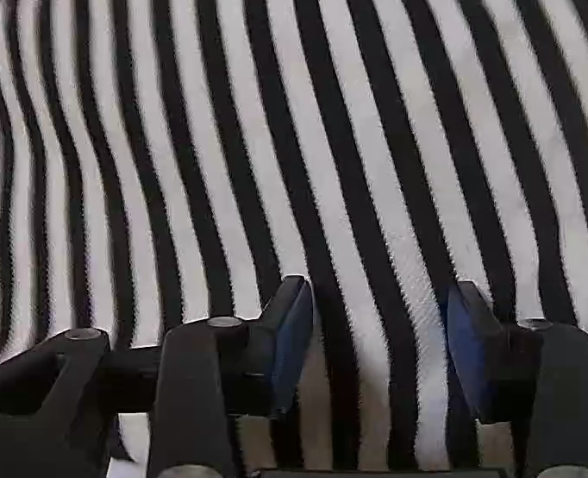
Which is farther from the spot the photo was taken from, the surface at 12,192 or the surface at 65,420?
surface at 12,192
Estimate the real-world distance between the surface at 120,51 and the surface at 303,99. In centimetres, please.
6.8
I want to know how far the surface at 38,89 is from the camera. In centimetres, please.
21.4
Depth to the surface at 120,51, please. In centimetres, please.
20.6
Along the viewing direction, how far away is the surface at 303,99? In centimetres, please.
18.7
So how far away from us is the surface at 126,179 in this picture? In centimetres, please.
19.6
